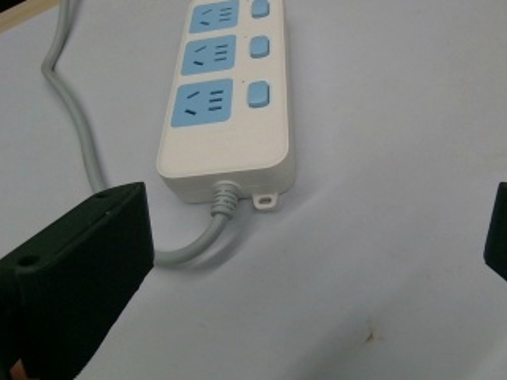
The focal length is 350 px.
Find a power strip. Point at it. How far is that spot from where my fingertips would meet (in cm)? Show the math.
Where the fingertips would meet: pixel (323, 196), depth ≈ 11.2 cm
Power strip: pixel (227, 143), depth ≈ 17.8 cm
Ahead = object depth − fingertip depth = 17.8 − 11.2 = 6.6 cm
Right of the fingertips ≈ -4.4 cm
Down from the fingertips ≈ -2.6 cm
Distance = √(ahead² + right² + down²) = √(6.6² + (-4.4)² + (-2.6)²) = 8.3 cm
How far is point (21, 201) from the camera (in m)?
0.215
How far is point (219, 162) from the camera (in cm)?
17.3
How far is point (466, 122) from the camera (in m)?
0.199
